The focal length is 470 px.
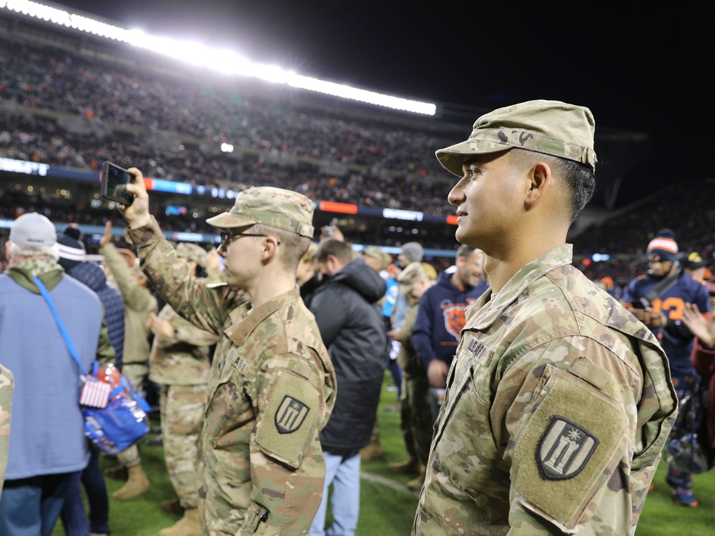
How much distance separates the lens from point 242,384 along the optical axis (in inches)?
75.3

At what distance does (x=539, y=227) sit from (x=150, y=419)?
6.79 m

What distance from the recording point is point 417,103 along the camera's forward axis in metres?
35.8

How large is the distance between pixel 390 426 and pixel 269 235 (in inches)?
214

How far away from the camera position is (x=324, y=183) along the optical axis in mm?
32500

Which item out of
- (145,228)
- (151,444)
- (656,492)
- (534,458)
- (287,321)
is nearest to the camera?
(534,458)

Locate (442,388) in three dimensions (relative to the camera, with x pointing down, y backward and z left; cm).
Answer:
(100, -389, -71)

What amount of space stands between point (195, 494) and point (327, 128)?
3433 cm

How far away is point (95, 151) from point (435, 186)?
23.2 metres

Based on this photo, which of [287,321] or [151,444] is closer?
[287,321]

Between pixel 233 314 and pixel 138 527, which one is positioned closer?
pixel 233 314

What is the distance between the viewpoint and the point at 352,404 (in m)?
3.32

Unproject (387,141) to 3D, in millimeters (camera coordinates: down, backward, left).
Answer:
(-10052, -37281, -2364)

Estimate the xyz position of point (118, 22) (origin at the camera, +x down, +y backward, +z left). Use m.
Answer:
(-14.83, -28.27, 14.44)

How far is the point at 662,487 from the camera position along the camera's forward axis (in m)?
4.83

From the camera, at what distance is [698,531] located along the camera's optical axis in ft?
12.7

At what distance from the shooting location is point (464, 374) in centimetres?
111

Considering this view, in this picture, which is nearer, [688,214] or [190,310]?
[190,310]

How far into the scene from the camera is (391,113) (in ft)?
124

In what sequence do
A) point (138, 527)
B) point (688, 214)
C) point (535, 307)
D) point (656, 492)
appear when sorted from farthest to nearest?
1. point (688, 214)
2. point (656, 492)
3. point (138, 527)
4. point (535, 307)

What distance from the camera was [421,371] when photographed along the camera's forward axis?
4.83 metres

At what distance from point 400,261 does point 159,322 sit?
434 centimetres

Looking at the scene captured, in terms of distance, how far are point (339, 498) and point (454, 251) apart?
31.3m
